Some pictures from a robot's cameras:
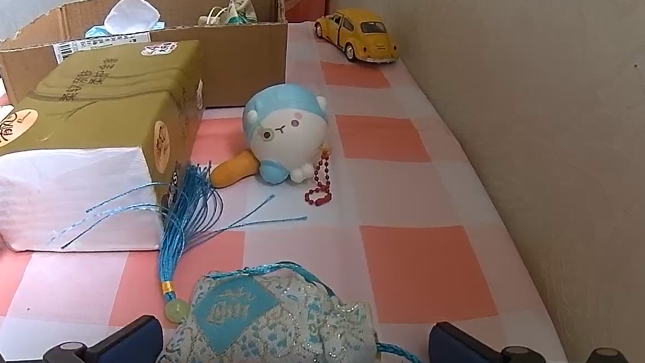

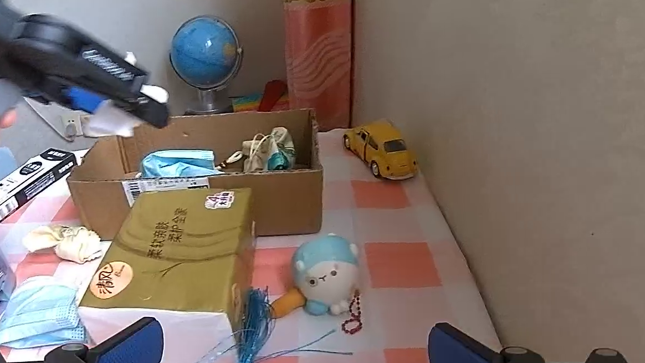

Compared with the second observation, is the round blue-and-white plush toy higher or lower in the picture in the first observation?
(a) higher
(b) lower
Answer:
a
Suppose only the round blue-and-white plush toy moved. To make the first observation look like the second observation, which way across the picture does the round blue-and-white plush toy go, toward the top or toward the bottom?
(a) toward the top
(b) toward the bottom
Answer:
b
